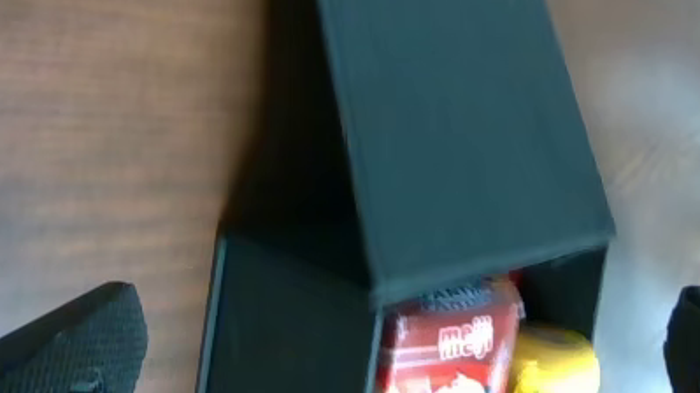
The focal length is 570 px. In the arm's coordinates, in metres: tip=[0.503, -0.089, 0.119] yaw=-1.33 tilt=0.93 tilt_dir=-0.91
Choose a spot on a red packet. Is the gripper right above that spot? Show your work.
Red packet: at (450, 350)
Going straight down, the gripper lands at: (79, 187)
Gap right in the image ≈ 0.075 m
Gap up in the image ≈ -0.054 m
Image right, in the arm's axes = (cos(yaw), sin(yaw)) = (cos(-1.33), sin(-1.33)) = (0.238, -0.971)
Image up, in the arm's axes = (-sin(yaw), cos(yaw)) = (0.971, 0.238)
Move = gap right · image right + gap up · image up = 0.075 · (0.238, -0.971) + (-0.054) · (0.971, 0.238) = (-0.035, -0.086) m
Goal = tip + move = (0.503, -0.089) + (-0.035, -0.086) = (0.468, -0.175) m
Distance to move = √((-0.035)² + (-0.086)²) = 0.093 m
Lined up (within 0.02 m)? 0.093 ≥ 0.02, so no
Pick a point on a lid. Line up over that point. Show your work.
Lid: at (432, 60)
Going straight down, the gripper lands at: (79, 187)
Gap right in the image ≈ 0.117 m
Gap up in the image ≈ 0.038 m
Image right, in the arm's axes = (cos(yaw), sin(yaw)) = (cos(-1.33), sin(-1.33)) = (0.238, -0.971)
Image up, in the arm's axes = (-sin(yaw), cos(yaw)) = (0.971, 0.238)
Move = gap right · image right + gap up · image up = 0.117 · (0.238, -0.971) + 0.038 · (0.971, 0.238) = (0.065, -0.105) m
Goal = tip + move = (0.503, -0.089) + (0.065, -0.105) = (0.568, -0.194) m
Distance to move = √(0.065² + (-0.105)²) = 0.123 m
Lined up before the move (within 0.02 m)? 0.123 ≥ 0.02, so no
